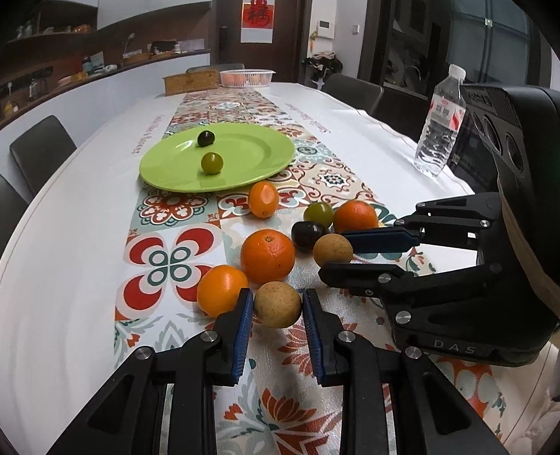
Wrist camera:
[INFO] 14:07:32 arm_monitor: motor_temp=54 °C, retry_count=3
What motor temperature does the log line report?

54 °C

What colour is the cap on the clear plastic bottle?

White

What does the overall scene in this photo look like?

A long white table with a floral patterned runner holds a plate, a bottle and a cluster of round fruits. Black robotic grippers reach in from the bottom and the right, close to the fruits. Dark chairs, a counter and a door are visible in the background.

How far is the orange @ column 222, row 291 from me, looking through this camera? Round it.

13 cm.

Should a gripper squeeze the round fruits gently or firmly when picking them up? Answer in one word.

Gently

